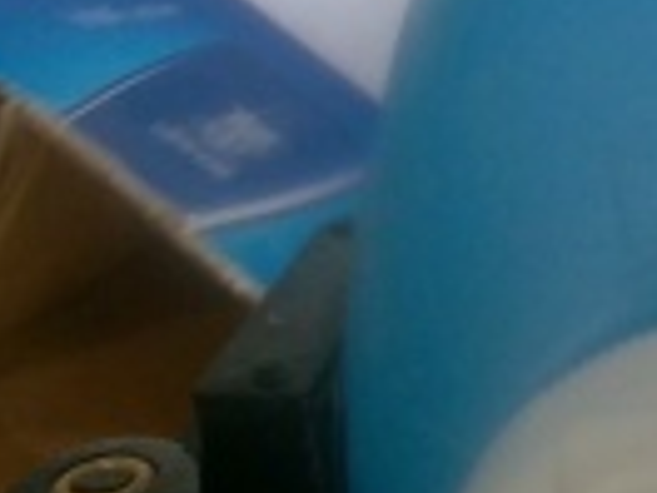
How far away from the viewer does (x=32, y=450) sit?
0.320 meters

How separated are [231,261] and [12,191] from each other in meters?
0.062

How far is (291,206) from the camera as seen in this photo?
0.297 meters

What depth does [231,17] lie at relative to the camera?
383mm

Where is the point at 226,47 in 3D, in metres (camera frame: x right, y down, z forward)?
(-0.030, -0.063, 0.360)

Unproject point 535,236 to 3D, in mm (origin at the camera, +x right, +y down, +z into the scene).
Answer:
(13, -1, 69)

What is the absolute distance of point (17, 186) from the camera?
0.950ft

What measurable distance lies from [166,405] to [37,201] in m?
0.087

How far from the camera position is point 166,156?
28.1 centimetres

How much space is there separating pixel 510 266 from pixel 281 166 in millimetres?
244

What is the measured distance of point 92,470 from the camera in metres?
0.079

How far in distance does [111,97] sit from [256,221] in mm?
48

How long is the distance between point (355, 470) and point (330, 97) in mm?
305

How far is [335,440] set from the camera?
0.265 ft

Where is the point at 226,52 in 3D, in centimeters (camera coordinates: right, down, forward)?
(-3.0, -6.1, 35.7)

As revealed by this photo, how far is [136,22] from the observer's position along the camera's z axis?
1.102 ft

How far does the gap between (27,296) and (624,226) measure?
0.295 m

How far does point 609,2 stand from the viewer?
6.9 centimetres
